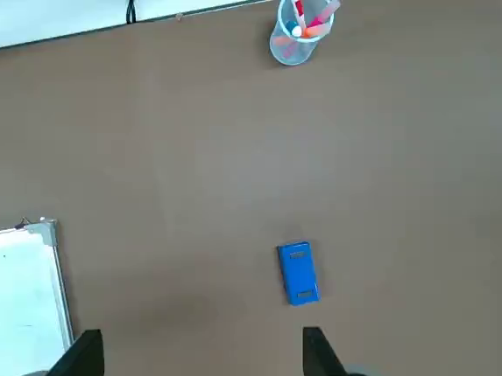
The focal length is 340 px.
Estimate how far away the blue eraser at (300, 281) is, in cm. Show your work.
Real span ≈ 11.1 cm
Edges: (293, 243), (305, 303)
Span in the image = √((305 − 293)² + (303 − 243)²) = 61 px
Distance = focal length × real span / span in the image = 340 × 11.1 / 61 = 61.9 cm
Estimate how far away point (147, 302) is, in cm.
63.2
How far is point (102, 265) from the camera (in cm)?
62.9
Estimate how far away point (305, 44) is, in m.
0.557
